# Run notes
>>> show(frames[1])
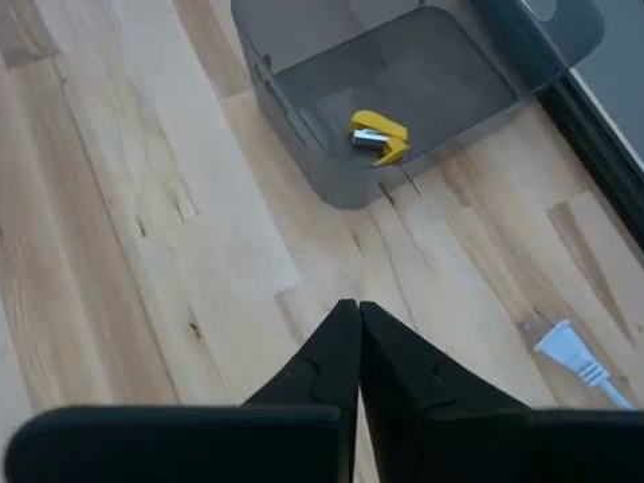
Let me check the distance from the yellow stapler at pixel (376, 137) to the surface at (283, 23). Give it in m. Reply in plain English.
Going straight from the yellow stapler at pixel (376, 137) to the surface at (283, 23) covers 0.098 m.
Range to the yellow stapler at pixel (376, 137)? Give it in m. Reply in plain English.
From the lens, the yellow stapler at pixel (376, 137) is about 0.301 m away.
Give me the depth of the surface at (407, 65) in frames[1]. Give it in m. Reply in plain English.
By my estimate, the surface at (407, 65) in frames[1] is 0.340 m from the camera.
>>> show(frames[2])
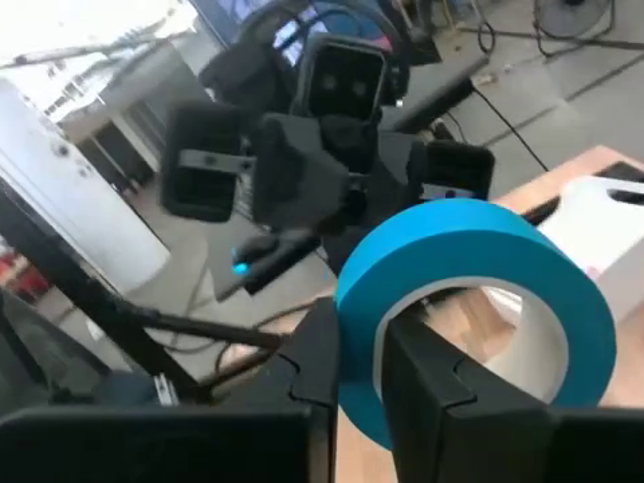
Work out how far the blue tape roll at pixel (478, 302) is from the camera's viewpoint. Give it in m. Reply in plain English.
The z-distance from the camera to the blue tape roll at pixel (478, 302) is 0.592 m.
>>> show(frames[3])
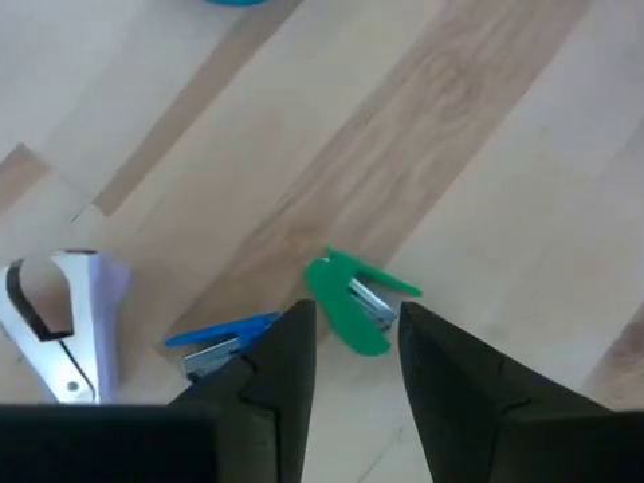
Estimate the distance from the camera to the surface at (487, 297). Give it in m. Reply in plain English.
From the lens, the surface at (487, 297) is about 0.166 m away.
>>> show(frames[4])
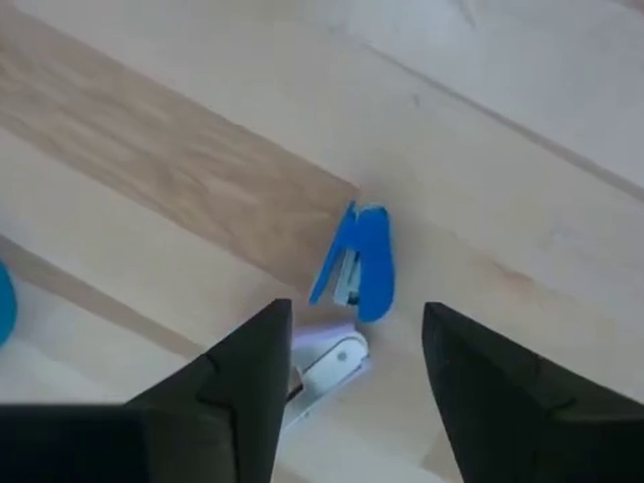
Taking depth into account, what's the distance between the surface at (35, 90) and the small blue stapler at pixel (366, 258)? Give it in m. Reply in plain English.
The Euclidean distance from the surface at (35, 90) to the small blue stapler at pixel (366, 258) measures 0.145 m.
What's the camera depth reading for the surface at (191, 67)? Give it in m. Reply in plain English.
By my estimate, the surface at (191, 67) is 0.158 m from the camera.
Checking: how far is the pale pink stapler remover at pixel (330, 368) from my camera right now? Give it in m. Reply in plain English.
In camera coordinates, the pale pink stapler remover at pixel (330, 368) has a depth of 0.165 m.
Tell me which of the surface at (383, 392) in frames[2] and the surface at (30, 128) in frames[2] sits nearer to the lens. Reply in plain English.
Of the surface at (30, 128) in frames[2] and the surface at (383, 392) in frames[2], the one nearer the lens is the surface at (383, 392) in frames[2].
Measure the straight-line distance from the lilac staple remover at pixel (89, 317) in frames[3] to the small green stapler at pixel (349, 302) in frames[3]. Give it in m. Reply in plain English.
Going straight from the lilac staple remover at pixel (89, 317) in frames[3] to the small green stapler at pixel (349, 302) in frames[3] covers 0.087 m.
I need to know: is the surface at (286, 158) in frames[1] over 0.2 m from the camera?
yep
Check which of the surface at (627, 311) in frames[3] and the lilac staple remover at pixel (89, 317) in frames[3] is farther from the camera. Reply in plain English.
Of the two, the surface at (627, 311) in frames[3] and the lilac staple remover at pixel (89, 317) in frames[3], the farther is the surface at (627, 311) in frames[3].
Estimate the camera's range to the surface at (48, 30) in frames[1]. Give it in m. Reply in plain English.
The distance from the camera to the surface at (48, 30) in frames[1] comes out to 0.329 m.
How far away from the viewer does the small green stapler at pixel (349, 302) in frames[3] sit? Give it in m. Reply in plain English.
The small green stapler at pixel (349, 302) in frames[3] is at a depth of 0.157 m.
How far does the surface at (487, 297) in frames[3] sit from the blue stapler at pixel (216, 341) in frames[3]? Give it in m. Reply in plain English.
As the crow flies, the blue stapler at pixel (216, 341) in frames[3] to the surface at (487, 297) in frames[3] is 0.103 m.
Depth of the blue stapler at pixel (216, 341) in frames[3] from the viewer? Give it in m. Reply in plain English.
The blue stapler at pixel (216, 341) in frames[3] is at a depth of 0.158 m.
